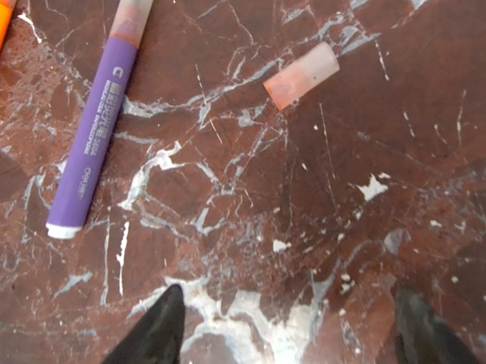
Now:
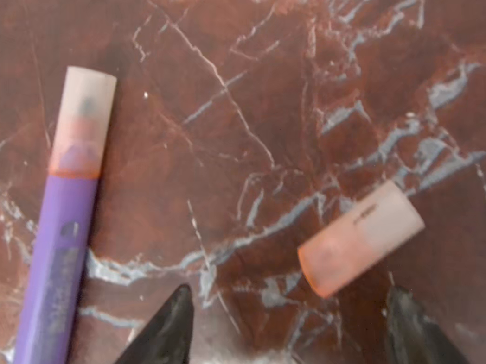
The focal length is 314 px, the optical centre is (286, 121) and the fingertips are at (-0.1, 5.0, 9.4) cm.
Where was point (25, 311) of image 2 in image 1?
[81, 125]
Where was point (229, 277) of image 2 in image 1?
[218, 110]
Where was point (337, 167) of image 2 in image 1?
[292, 43]
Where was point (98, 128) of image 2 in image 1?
[142, 16]
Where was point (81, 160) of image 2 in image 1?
[130, 31]
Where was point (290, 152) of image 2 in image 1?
[263, 34]
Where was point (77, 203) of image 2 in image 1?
[124, 58]
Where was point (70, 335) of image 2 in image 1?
[107, 147]
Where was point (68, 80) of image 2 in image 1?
out of view
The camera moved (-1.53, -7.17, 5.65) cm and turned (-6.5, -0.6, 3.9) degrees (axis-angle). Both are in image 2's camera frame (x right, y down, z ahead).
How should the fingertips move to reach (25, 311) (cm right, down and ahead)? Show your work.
Same point in image 1: (81, 125)
Lens distortion: small
Corrected for the turn = (81, 125) rotated by (6.5, 0.6, -3.9) degrees = (85, 103)
Disparity in y = 103 − 311 = -208 px
Pixels from centre = 103 − 121 = -18 px
Depth = (focal length × move down − pixels from centre × move ahead) ÷ disparity = (314 × (-7.17) − (-18) × 5.65) ÷ (-208) = (-2251.38 − (-101.7)) ÷ (-208) = -2149.68 ÷ (-208) = 10.3 cm
Right of the camera ≈ -8.6 cm
Down from the camera ≈ 5.9 cm
Offset = (right, down, depth) − fingertips = (-8.6, 5.9, 10.3) − (-0.1, 5.0, 9.4) = (-8.5, 0.9, 0.9) cm
If I closed now, would that point be between the fingertips? no
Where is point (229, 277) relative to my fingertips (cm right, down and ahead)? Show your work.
Same point in image 1: (218, 110)
Lens distortion: small
Corrected for the turn = (218, 110) rotated by (6.5, 0.6, -3.9) degrees = (219, 79)
Disparity in y = 79 − 277 = -198 px
Pixels from centre = 79 − 121 = -42 px
Depth = (focal length × move down − pixels from centre × move ahead) ÷ disparity = (314 × (-7.17) − (-42) × 5.65) ÷ (-198) = (-2251.38 − (-237.3)) ÷ (-198) = -2014.08 ÷ (-198) = 10.2 cm
Right of the camera ≈ -1.8 cm
Down from the camera ≈ 4.8 cm
Offset = (right, down, depth) − fingertips = (-1.8, 4.8, 10.2) − (-0.1, 5.0, 9.4) = (-1.7, -0.2, 0.8) cm
If I closed now, would that point be between the fingertips? maybe
